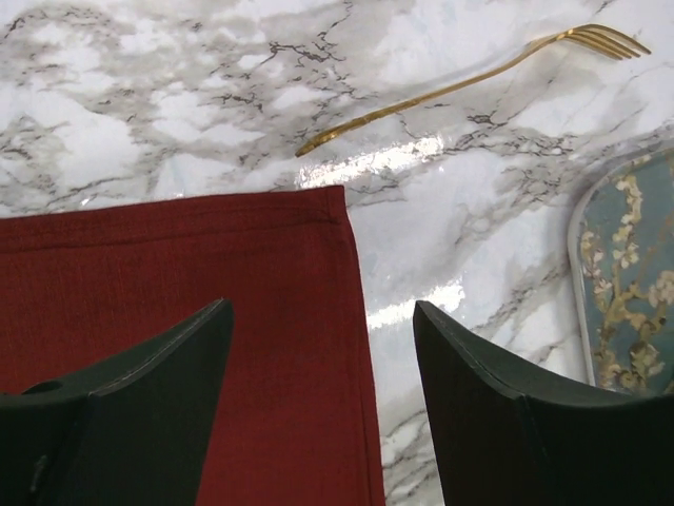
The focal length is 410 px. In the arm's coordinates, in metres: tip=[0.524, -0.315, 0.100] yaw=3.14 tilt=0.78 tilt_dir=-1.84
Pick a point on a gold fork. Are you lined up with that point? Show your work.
Gold fork: pixel (607, 41)
Spot straight below the gripper: (294, 277)
Gap right in the image ≈ 0.183 m
Gap up in the image ≈ 0.131 m
Image right, in the arm's axes = (cos(yaw), sin(yaw)) = (cos(3.14), sin(3.14)) = (-1.000, 0.002)
Image up, in the arm's axes = (-sin(yaw), cos(yaw)) = (-0.002, -1.000)
Move = gap right × image right + gap up × image up = 0.183 × (-1.000, 0.002) + 0.131 × (-0.002, -1.000) = (-0.183, -0.131) m
Goal = tip + move = (0.524, -0.315) + (-0.183, -0.131) = (0.341, -0.446) m
Length of the move = √((-0.183)² + (-0.131)²) = 0.225 m
Lined up (within 0.02 m)? 0.225 ≥ 0.02, so no
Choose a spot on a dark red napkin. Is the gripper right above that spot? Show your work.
Dark red napkin: pixel (95, 281)
Spot straight below the gripper: (294, 277)
Gap right in the image ≈ -0.096 m
Gap up in the image ≈ 0.002 m
Image right, in the arm's axes = (cos(yaw), sin(yaw)) = (cos(3.14), sin(3.14)) = (-1.000, 0.002)
Image up, in the arm's axes = (-sin(yaw), cos(yaw)) = (-0.002, -1.000)
Move = gap right × image right + gap up × image up = -0.096 × (-1.000, 0.002) + 0.002 × (-0.002, -1.000) = (0.096, -0.002) m
Goal = tip + move = (0.524, -0.315) + (0.096, -0.002) = (0.620, -0.317) m
Length of the move = √(0.096² + (-0.002)²) = 0.096 m
Lined up (within 0.02 m)? 0.096 ≥ 0.02, so no
